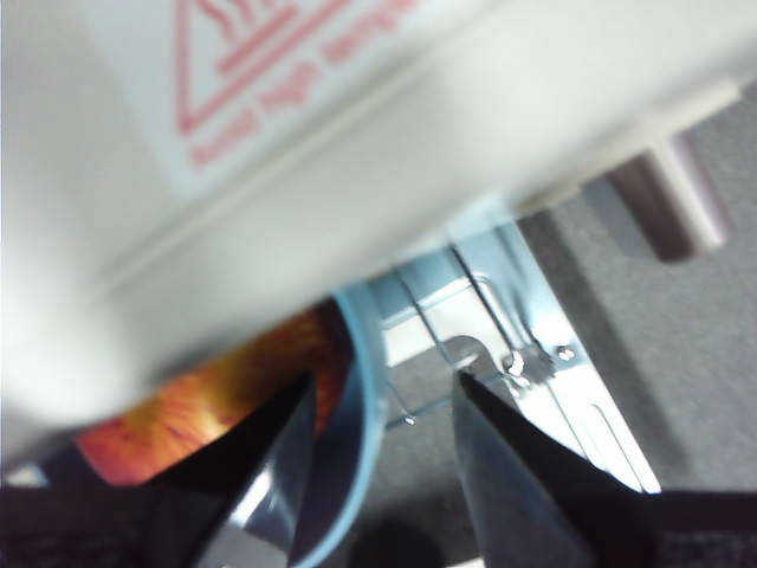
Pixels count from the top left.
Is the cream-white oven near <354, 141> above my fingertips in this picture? Yes.
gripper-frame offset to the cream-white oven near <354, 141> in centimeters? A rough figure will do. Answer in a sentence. To bring the fingertips to the cream-white oven near <354, 141>, the gripper must move 0 cm left, 7 cm up and 7 cm back.
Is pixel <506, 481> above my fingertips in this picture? No.
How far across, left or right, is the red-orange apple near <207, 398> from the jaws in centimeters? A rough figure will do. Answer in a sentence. Laterally, the red-orange apple near <207, 398> lies away from the gripper tips by 4 cm left.
